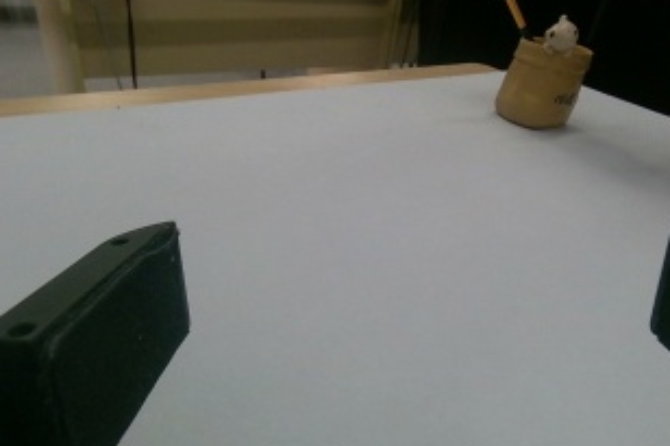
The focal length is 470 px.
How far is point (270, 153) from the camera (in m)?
0.346
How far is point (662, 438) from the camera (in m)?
0.184
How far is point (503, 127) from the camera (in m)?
0.468
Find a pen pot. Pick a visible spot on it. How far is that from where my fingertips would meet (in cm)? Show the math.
Where the fingertips would meet: pixel (412, 259), depth ≈ 11.2 cm
Pen pot: pixel (540, 85), depth ≈ 45.7 cm
Ahead = object depth − fingertip depth = 45.7 − 11.2 = 34.5 cm
Right of the fingertips ≈ 15.8 cm
Down from the fingertips ≈ -14.9 cm
Distance = √(ahead² + right² + down²) = √(34.5² + 15.8² + (-14.9)²) = 40.8 cm
